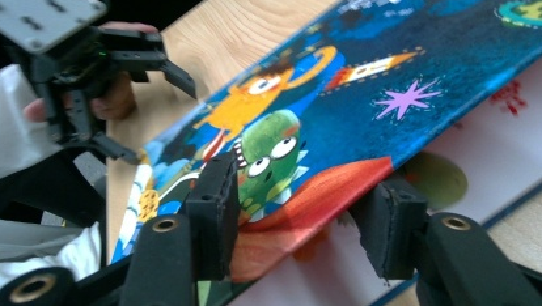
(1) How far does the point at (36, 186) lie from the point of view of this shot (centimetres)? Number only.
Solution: 41.5
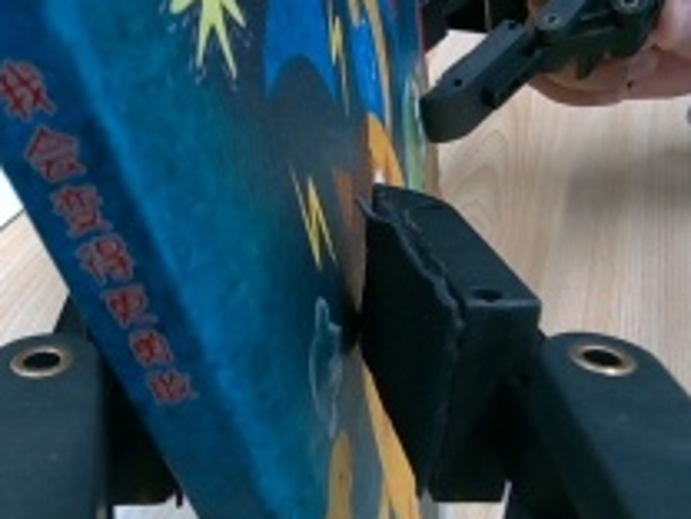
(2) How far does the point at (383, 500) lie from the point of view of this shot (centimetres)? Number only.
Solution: 12.1
